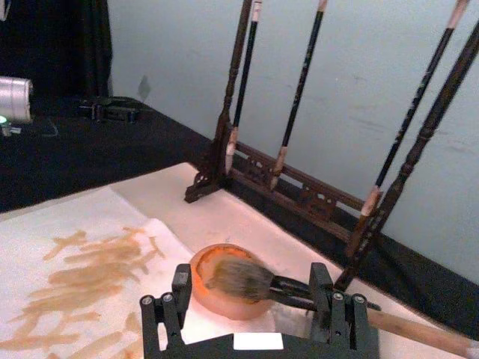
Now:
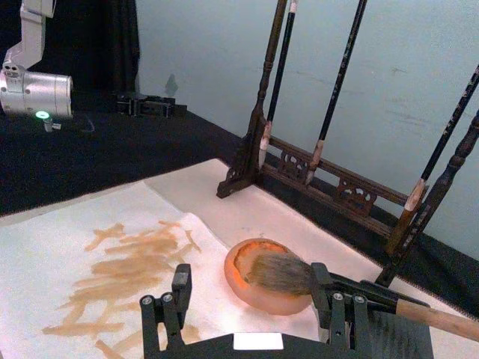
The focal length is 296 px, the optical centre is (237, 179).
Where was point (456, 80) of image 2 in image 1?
[412, 89]
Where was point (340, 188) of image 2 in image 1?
[303, 193]
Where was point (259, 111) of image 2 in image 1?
[225, 116]
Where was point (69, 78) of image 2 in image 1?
[28, 81]
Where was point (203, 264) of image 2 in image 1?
[166, 270]
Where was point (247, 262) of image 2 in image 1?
[209, 268]
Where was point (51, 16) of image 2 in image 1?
[3, 19]
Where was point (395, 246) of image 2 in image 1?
[353, 250]
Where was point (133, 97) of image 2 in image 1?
[96, 102]
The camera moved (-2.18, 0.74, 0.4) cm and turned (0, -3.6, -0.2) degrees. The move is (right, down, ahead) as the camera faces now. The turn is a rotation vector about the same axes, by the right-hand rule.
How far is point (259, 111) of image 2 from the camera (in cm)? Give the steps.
In image 1: (225, 116)
Lens distortion: small
With the camera's turn undone = (225, 116) rotated by (0, 3.6, 0.2) degrees = (244, 116)
Parallax in x = 244 - 259 = -15 px
Pixels from centre = 244 - 237 = 7 px
Depth = (focal length * move right - pixels from centre * move ahead) / parallax = (296 * (-2.18) - 7 * 0.4) / (-15) = (-645.28 - 2.8) / (-15) = -648.08 / (-15) = 43.2 cm
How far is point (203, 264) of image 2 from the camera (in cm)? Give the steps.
In image 1: (166, 270)
Lens distortion: small
With the camera's turn undone = (166, 270) rotated by (0, 3.6, 0.2) degrees = (185, 269)
Parallax in x = 185 - 203 = -18 px
Pixels from centre = 185 - 237 = -52 px
Depth = (focal length * move right - pixels from centre * move ahead) / parallax = (296 * (-2.18) - (-52) * 0.4) / (-18) = (-645.28 - (-20.8)) / (-18) = -624.48 / (-18) = 34.7 cm
